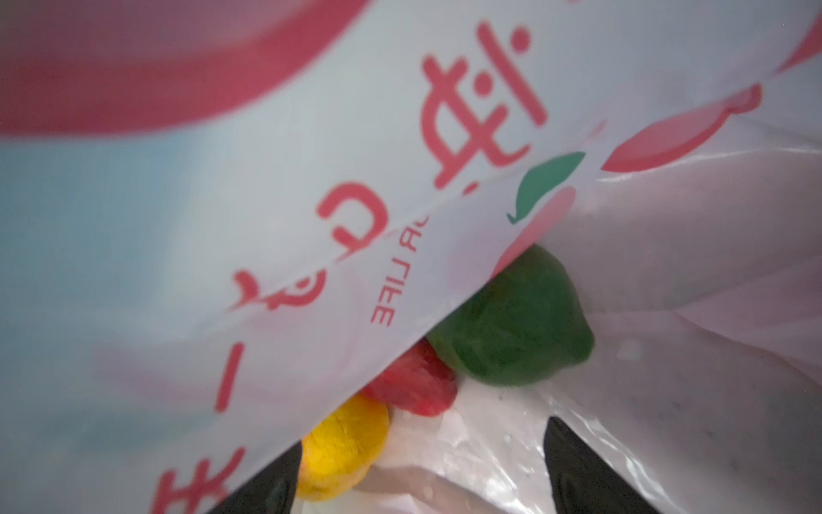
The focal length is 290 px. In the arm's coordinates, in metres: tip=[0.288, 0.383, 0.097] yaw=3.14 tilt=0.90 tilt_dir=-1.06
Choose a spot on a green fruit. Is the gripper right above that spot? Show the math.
Green fruit: at (518, 333)
Spot straight below the gripper: (491, 401)
Error right in the image ~ 0.027 m
Error up in the image ~ 0.031 m
Image right, in the arm's axes = (cos(yaw), sin(yaw)) = (cos(3.14), sin(3.14)) = (-1.000, 0.002)
Image up, in the arm's axes = (-sin(yaw), cos(yaw)) = (-0.002, -1.000)
Move = error right * image right + error up * image up = 0.027 * (-1.000, 0.002) + 0.031 * (-0.002, -1.000) = (-0.027, -0.031) m
New position = tip + move = (0.288, 0.383) + (-0.027, -0.031) = (0.261, 0.352) m
Length of the move = sqrt((-0.027)**2 + (-0.031)**2) = 0.041 m
Lined up (within 0.02 m)? 0.041 >= 0.02, so no
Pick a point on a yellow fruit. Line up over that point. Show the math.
Yellow fruit: at (343, 445)
Spot straight below the gripper: (491, 401)
Error right in the image ~ -0.072 m
Error up in the image ~ -0.020 m
Image right, in the arm's axes = (cos(yaw), sin(yaw)) = (cos(3.14), sin(3.14)) = (-1.000, 0.002)
Image up, in the arm's axes = (-sin(yaw), cos(yaw)) = (-0.002, -1.000)
Move = error right * image right + error up * image up = -0.072 * (-1.000, 0.002) + (-0.020) * (-0.002, -1.000) = (0.072, 0.020) m
New position = tip + move = (0.288, 0.383) + (0.072, 0.020) = (0.360, 0.403) m
Length of the move = sqrt(0.072**2 + 0.020**2) = 0.075 m
Already lined up (within 0.02 m)? 0.075 >= 0.02, so no
